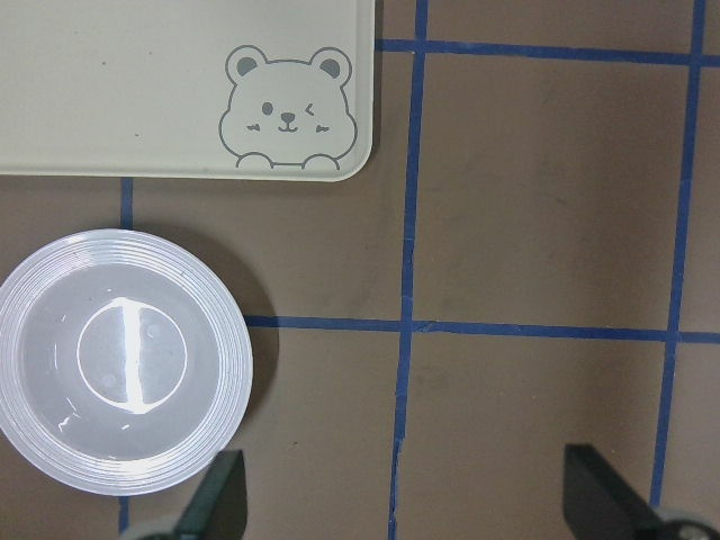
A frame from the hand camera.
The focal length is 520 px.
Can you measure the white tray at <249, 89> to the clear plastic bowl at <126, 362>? approx. 25.9 cm
